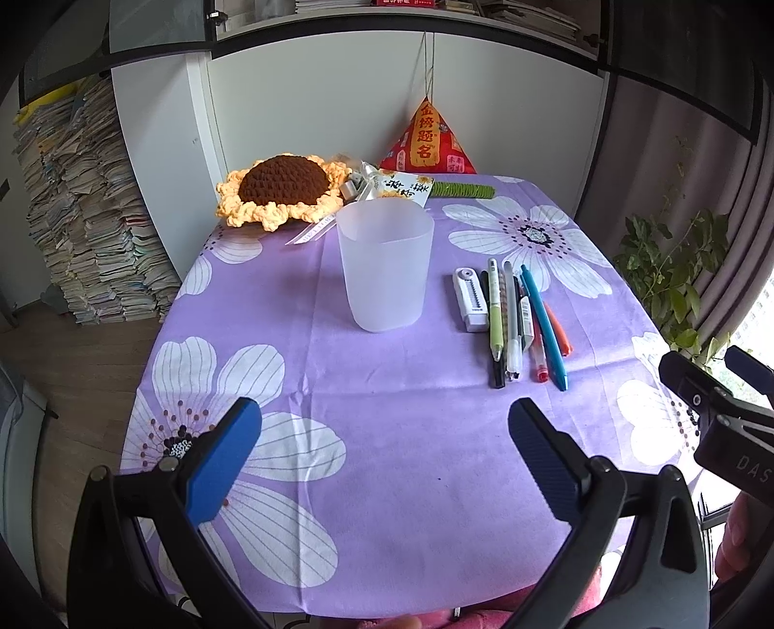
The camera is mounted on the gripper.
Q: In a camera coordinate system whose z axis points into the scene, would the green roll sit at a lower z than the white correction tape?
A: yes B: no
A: B
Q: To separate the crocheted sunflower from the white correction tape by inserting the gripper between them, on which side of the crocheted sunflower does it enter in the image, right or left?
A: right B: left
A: A
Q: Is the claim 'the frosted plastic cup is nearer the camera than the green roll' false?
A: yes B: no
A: B
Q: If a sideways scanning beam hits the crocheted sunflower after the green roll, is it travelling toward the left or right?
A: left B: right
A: A
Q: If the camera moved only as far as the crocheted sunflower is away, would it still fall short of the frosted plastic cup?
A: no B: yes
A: A
